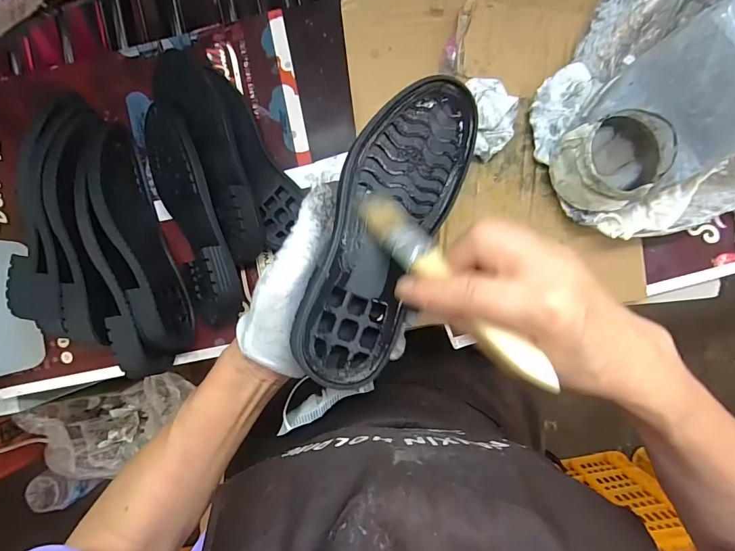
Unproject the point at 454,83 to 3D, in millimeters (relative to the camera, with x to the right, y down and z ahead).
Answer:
(59, -131, 277)

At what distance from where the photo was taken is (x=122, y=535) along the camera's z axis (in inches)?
10.15

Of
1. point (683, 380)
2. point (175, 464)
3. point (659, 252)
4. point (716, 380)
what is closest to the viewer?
point (683, 380)

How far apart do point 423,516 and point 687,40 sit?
0.34 meters

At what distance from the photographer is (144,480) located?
26.5cm

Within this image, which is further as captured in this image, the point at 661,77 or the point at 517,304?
the point at 661,77

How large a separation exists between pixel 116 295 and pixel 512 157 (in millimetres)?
379

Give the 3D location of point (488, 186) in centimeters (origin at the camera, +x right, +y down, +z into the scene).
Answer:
(11.3, -8.3, 37.8)

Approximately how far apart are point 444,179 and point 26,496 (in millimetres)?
1344

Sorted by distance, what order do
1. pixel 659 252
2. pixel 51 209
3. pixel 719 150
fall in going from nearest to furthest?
pixel 719 150
pixel 51 209
pixel 659 252

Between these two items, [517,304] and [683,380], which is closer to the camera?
[517,304]

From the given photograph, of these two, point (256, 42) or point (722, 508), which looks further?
point (256, 42)

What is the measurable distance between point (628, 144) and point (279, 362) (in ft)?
1.13

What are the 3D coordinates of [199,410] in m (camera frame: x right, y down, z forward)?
(-0.115, 0.092, 0.270)

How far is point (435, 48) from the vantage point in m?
0.38

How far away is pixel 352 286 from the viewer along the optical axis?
0.786 ft

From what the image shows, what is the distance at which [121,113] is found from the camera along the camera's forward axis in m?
0.42

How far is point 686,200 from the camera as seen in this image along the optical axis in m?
0.36

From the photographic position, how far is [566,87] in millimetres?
367

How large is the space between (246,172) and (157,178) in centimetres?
10.2

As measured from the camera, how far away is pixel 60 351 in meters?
0.41

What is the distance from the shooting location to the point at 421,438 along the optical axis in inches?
9.28

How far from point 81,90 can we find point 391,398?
17.62 inches
